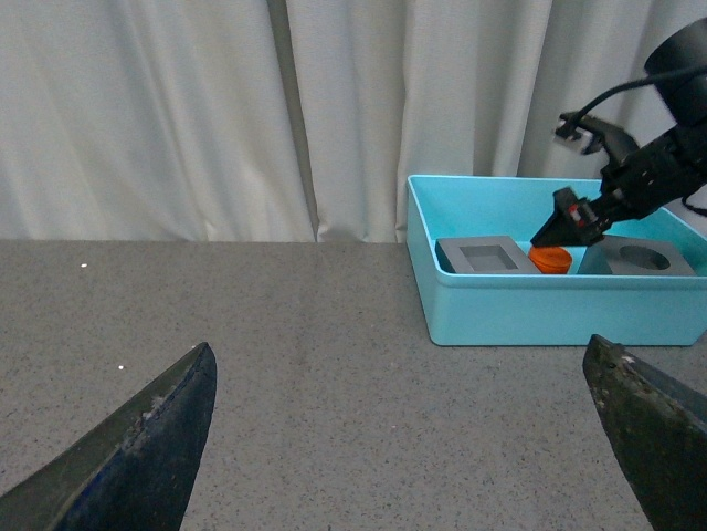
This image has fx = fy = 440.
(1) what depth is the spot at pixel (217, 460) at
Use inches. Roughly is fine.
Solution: 14 inches.
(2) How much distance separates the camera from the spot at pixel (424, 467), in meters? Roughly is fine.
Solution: 0.36 meters.
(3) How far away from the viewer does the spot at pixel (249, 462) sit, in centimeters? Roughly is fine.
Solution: 36 centimeters.
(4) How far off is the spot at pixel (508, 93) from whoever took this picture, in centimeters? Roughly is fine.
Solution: 56 centimeters.
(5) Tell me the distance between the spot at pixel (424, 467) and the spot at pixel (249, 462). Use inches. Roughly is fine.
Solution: 6 inches.
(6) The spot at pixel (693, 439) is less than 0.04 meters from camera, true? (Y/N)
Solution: N.
